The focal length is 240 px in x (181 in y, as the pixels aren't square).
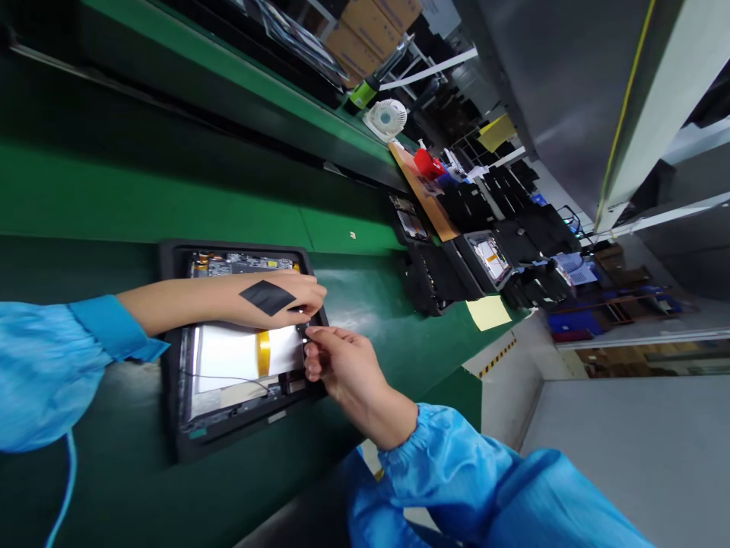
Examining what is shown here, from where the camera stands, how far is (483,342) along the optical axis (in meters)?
0.648

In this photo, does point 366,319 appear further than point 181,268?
Yes

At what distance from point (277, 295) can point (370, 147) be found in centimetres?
91.9

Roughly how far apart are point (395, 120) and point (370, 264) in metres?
0.784

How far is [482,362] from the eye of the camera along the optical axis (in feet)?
7.209

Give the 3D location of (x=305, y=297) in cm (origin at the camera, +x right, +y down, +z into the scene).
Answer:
(-6.0, 3.2, 25.4)

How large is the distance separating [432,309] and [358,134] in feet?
2.696

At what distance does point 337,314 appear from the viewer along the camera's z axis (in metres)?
0.375

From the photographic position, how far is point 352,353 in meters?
0.253

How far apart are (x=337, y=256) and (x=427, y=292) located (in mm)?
211

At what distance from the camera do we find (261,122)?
1.060m

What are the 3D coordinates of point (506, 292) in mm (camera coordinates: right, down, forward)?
(574, 99, 901)

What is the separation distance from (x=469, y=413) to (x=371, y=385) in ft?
3.536

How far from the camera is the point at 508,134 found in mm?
939

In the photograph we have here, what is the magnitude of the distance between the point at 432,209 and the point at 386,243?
1.197ft

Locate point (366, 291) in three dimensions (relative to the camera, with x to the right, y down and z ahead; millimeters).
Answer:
(4, 41, 433)

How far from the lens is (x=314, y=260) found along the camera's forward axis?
0.398 metres

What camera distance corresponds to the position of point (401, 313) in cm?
46.6

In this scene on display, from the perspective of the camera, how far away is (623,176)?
0.345m
